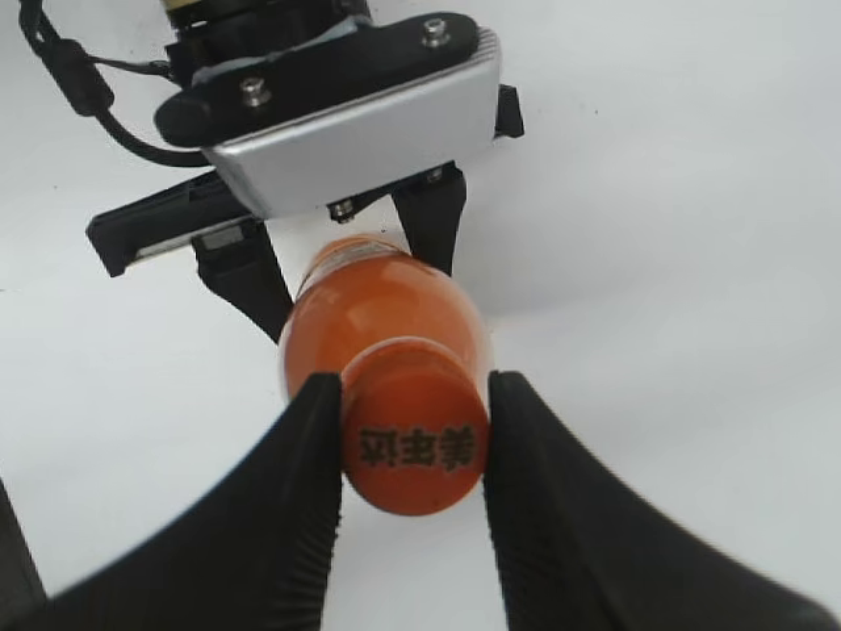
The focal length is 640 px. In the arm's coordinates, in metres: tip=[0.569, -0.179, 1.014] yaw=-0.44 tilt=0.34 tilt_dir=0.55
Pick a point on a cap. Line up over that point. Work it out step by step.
Cap: at (413, 444)
Going straight down, the gripper lands at: (417, 426)
Offset right in the image ≈ -0.001 m
Offset up in the image ≈ -0.003 m
Image right, in the arm's axes = (cos(yaw), sin(yaw)) = (cos(-0.44), sin(-0.44)) = (0.905, -0.426)
Image up, in the arm's axes = (-sin(yaw), cos(yaw)) = (0.426, 0.905)
Move = offset right · image right + offset up · image up = -0.001 · (0.905, -0.426) + (-0.003) · (0.426, 0.905) = (-0.002, -0.002) m
New position = tip + move = (0.569, -0.179) + (-0.002, -0.002) = (0.567, -0.181) m
Distance to move = √((-0.002)² + (-0.002)²) = 0.003 m
Lined up before the move (within 0.02 m)? 0.003 < 0.02, so yes
